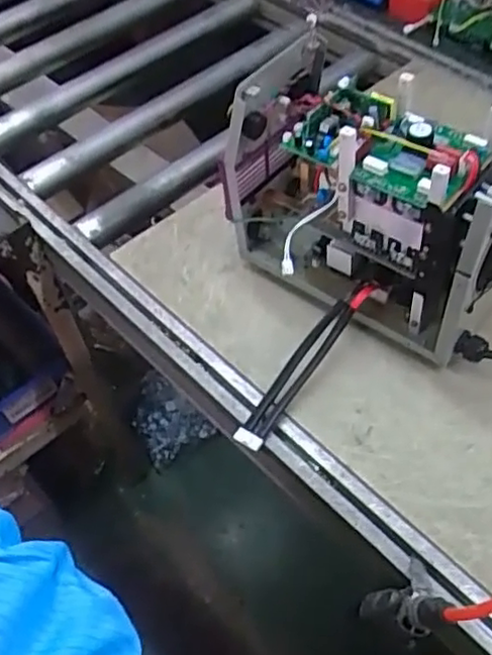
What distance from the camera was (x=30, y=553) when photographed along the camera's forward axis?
279mm

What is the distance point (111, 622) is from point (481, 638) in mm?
374

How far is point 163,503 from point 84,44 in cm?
90.8

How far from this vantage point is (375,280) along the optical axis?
2.441 ft

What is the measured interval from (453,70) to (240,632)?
1057 millimetres

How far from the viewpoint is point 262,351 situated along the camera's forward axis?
29.69 inches

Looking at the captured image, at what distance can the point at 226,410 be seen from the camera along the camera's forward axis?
0.716 metres

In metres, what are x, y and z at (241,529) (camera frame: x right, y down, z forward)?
(-0.008, 0.419, 1.370)

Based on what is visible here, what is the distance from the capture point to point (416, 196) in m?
0.610

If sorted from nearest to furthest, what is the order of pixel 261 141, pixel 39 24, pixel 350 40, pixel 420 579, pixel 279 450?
pixel 420 579 < pixel 279 450 < pixel 261 141 < pixel 350 40 < pixel 39 24

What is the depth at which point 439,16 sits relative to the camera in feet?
3.488

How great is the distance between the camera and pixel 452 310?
2.102ft

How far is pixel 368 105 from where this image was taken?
26.43 inches

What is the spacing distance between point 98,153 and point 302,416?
0.640 metres

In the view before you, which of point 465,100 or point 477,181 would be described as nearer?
point 477,181

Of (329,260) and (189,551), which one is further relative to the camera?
(189,551)

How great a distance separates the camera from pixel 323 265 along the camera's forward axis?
30.73 inches

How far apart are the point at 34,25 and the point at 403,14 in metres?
0.786

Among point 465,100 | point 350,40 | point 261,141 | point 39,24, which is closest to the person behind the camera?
point 261,141

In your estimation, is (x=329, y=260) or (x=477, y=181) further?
(x=329, y=260)

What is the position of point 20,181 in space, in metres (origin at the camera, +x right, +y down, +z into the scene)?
(-0.324, -0.210, 1.001)

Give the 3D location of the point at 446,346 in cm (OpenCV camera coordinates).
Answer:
(20.6, 2.0, 68.3)

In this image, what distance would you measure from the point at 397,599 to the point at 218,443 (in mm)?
932
